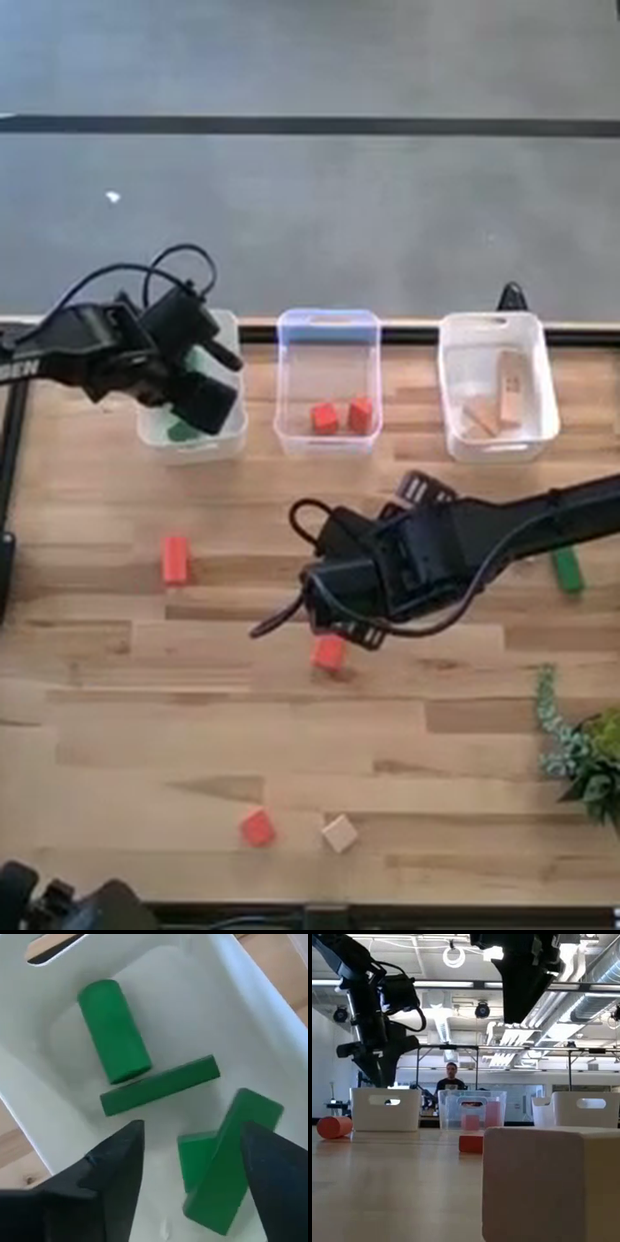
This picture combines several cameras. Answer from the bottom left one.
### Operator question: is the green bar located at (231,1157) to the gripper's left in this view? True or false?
False

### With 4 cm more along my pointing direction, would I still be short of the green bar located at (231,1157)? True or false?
False

